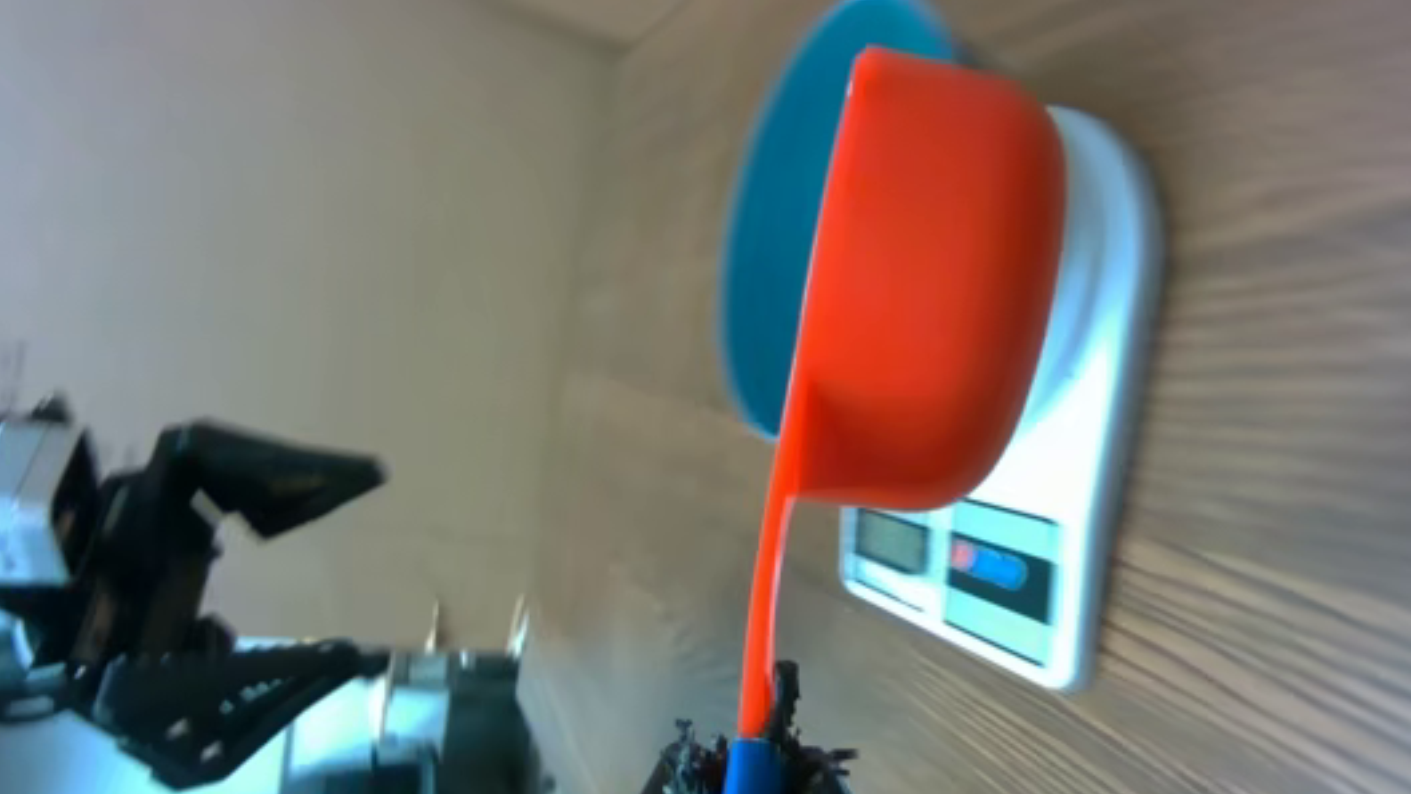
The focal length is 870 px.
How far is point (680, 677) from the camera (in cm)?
65.2
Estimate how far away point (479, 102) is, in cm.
99.0
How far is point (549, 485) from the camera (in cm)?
109.6
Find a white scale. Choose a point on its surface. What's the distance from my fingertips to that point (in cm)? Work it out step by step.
Where the fingertips would meet: pixel (771, 790), depth: about 9.5 cm
White scale: pixel (984, 568), depth: about 34.6 cm
Forward = object depth - fingertip depth = 34.6 - 9.5 = 25.1 cm
Right of the fingertips: about 8.5 cm
Down from the fingertips: about 0.3 cm
Distance = sqrt(forward^2 + right^2 + down^2) = sqrt(25.1^2 + 8.5^2 + 0.3^2) = 26.5 cm
